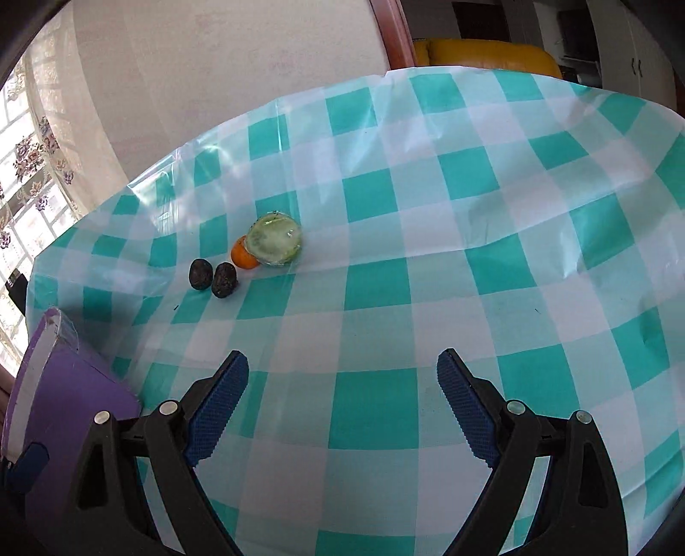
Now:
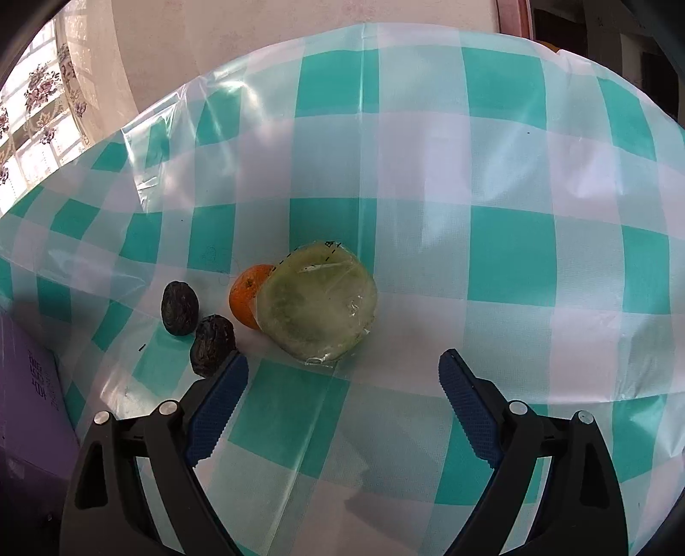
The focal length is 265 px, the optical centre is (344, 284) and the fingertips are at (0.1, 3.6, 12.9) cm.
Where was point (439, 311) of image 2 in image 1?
[335, 231]
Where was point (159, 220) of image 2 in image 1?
[174, 238]
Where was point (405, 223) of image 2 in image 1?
[311, 197]
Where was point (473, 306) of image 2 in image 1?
[352, 224]
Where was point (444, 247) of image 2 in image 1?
[332, 202]
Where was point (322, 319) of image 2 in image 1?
[276, 243]
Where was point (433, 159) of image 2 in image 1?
[318, 163]
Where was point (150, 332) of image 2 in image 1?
[181, 298]
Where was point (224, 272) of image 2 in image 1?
[225, 252]
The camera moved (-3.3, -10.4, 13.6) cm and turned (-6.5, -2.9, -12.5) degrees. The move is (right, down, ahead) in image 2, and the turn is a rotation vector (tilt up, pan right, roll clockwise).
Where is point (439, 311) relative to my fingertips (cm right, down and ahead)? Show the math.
Same point in image 1: (335, 231)
Lens distortion: small
With the camera's turn undone = (335, 231) rotated by (6.5, 2.9, 12.5) degrees = (364, 200)
Disparity in y = 200 - 311 = -111 px
Pixels from centre = 200 - 284 = -84 px
Depth = (focal length · move down - pixels from centre · move ahead) / disparity = (265 · (-10.4) - (-84) · 13.6) / (-111) = (-2756 - (-1142.4)) / (-111) = -1613.6 / (-111) = 14.5 cm
Right of the camera ≈ 5.5 cm
Down from the camera ≈ 1.6 cm
Offset = (right, down, depth) - fingertips = (5.5, 1.6, 14.5) - (0.1, 3.6, 12.9) = (5.4, -2.0, 1.6) cm
If I closed now, would that point be between the fingertips? no
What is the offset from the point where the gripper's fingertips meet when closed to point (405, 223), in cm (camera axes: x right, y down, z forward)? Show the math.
Same point in image 1: (311, 197)
Lens distortion: too large to triangulate
Depth ≈ 15.1 cm
Right of the camera ≈ 3.6 cm
Down from the camera ≈ -3.6 cm
Offset = (right, down, depth) - fingertips = (3.6, -3.6, 15.1) - (0.1, 3.6, 12.9) = (3.5, -7.2, 2.2) cm
If I closed now, would that point be between the fingertips? no
